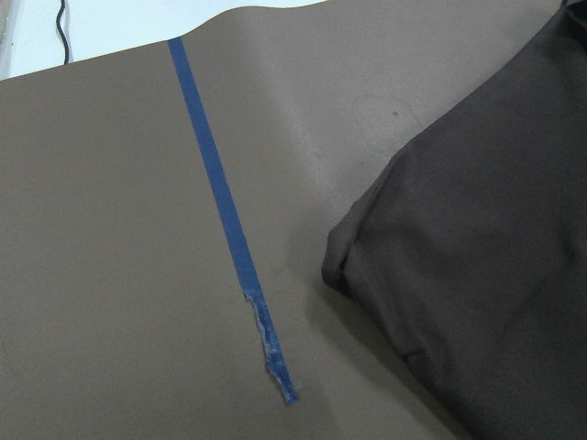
What margin of depth does pixel [139, 82] have over pixel [73, 243]?
(A) 5.1 cm
(B) 0.6 cm
(C) 1.2 cm
(D) 2.4 cm
(A) 5.1 cm
What depth would a depth sensor at the camera report for pixel [71, 113]?
(A) 27.8 cm
(B) 9.0 cm
(C) 15.9 cm
(D) 48.9 cm
(A) 27.8 cm
Please tell me the depth of pixel [178, 150] as seen from the camera.
(A) 13.3 cm
(B) 26.4 cm
(C) 103.8 cm
(D) 52.4 cm
(B) 26.4 cm
